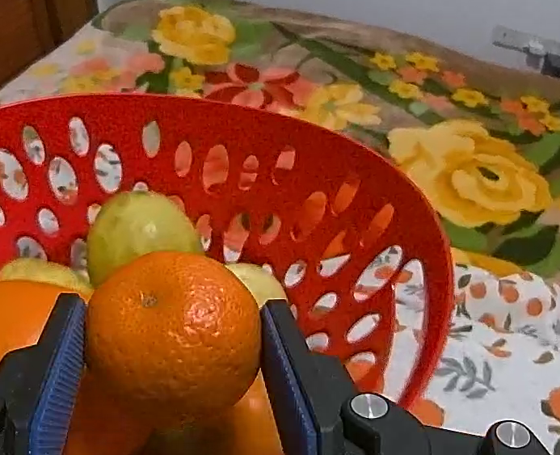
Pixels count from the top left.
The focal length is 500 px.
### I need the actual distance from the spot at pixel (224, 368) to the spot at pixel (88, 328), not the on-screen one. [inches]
1.3 inches

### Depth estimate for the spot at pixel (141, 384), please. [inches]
4.0 inches

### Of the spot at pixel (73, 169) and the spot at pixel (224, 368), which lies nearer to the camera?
The spot at pixel (224, 368)

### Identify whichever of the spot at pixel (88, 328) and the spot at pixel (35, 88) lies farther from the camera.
The spot at pixel (35, 88)

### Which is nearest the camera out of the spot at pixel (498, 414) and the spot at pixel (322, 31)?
The spot at pixel (498, 414)

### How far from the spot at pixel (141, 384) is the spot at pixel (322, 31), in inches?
46.9 inches

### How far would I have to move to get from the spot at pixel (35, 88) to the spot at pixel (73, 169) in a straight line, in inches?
29.7 inches

